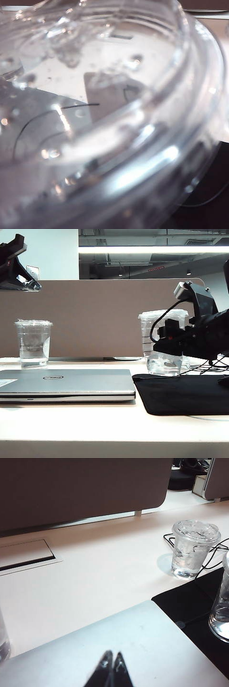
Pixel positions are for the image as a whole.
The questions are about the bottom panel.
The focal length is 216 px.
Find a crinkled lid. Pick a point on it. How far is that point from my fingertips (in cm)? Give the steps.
Where the fingertips would meet: pixel (114, 659), depth: about 9.5 cm
Crinkled lid: pixel (195, 530), depth: about 43.5 cm
Ahead = object depth - fingertip depth = 43.5 - 9.5 = 34.0 cm
Right of the fingertips: about 13.1 cm
Down from the fingertips: about -12.3 cm
Distance = sqrt(ahead^2 + right^2 + down^2) = sqrt(34.0^2 + 13.1^2 + (-12.3)^2) = 38.5 cm
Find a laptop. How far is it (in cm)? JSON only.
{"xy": [135, 648], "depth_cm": 30.8}
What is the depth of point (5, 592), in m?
0.393
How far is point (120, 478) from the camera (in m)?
0.599
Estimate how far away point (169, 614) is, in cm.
38.5
